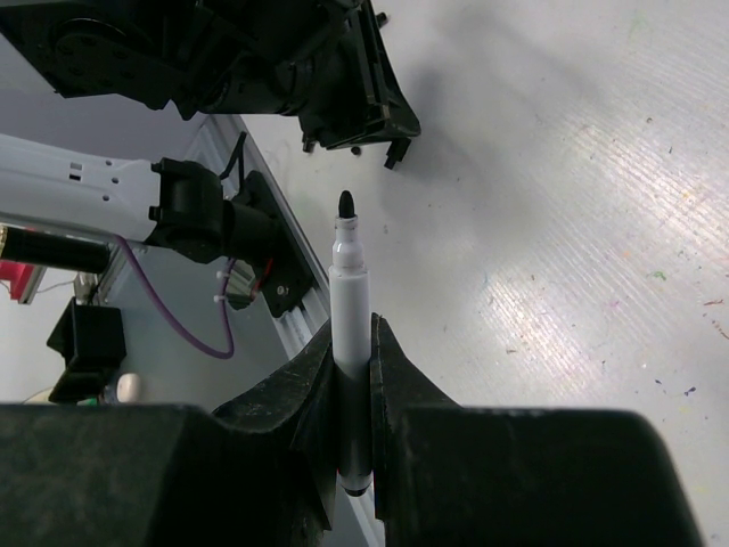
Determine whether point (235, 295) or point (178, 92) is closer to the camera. Point (178, 92).
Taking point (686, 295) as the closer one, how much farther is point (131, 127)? 40.2 centimetres.
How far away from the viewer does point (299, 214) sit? 51.7 centimetres.
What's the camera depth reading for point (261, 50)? 25.2 centimetres.
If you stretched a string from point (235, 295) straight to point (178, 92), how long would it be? 33.9 centimetres.
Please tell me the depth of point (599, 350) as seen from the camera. 28.7 centimetres.
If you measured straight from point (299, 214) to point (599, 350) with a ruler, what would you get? 34.7 centimetres.
